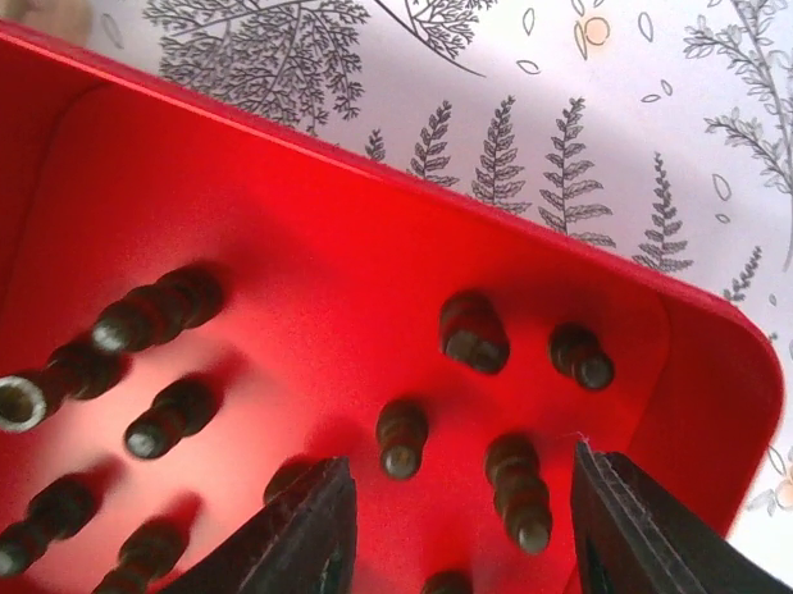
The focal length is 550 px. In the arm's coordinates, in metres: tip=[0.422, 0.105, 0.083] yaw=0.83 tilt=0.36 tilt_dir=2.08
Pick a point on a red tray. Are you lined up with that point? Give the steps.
Red tray: at (101, 178)
Spot straight below the gripper: (452, 382)
Offset right in the picture ~ -0.093 m
Offset up in the picture ~ 0.060 m
Picture right, in the arm's axes = (cos(yaw), sin(yaw)) = (cos(0.83), sin(0.83)) = (0.675, 0.738)
Picture up, in the arm's axes = (-sin(yaw), cos(yaw)) = (-0.738, 0.675)
Move = offset right * picture right + offset up * picture up = -0.093 * (0.675, 0.738) + 0.060 * (-0.738, 0.675) = (-0.107, -0.028) m
Target = tip + move = (0.422, 0.105) + (-0.107, -0.028) = (0.315, 0.077) m
Distance to move = sqrt((-0.107)**2 + (-0.028)**2) = 0.111 m
Lined up (within 0.02 m)? 0.111 >= 0.02, so no
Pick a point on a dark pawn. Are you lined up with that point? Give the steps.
Dark pawn: at (181, 411)
Spot straight below the gripper: (452, 382)
Offset right in the picture ~ -0.072 m
Offset up in the picture ~ -0.001 m
Picture right, in the arm's axes = (cos(yaw), sin(yaw)) = (cos(0.83), sin(0.83)) = (0.675, 0.738)
Picture up, in the arm's axes = (-sin(yaw), cos(yaw)) = (-0.738, 0.675)
Move = offset right * picture right + offset up * picture up = -0.072 * (0.675, 0.738) + (-0.001) * (-0.738, 0.675) = (-0.048, -0.054) m
Target = tip + move = (0.422, 0.105) + (-0.048, -0.054) = (0.374, 0.051) m
Distance to move = sqrt((-0.048)**2 + (-0.054)**2) = 0.072 m
Lined up (within 0.02 m)? 0.072 >= 0.02, so no
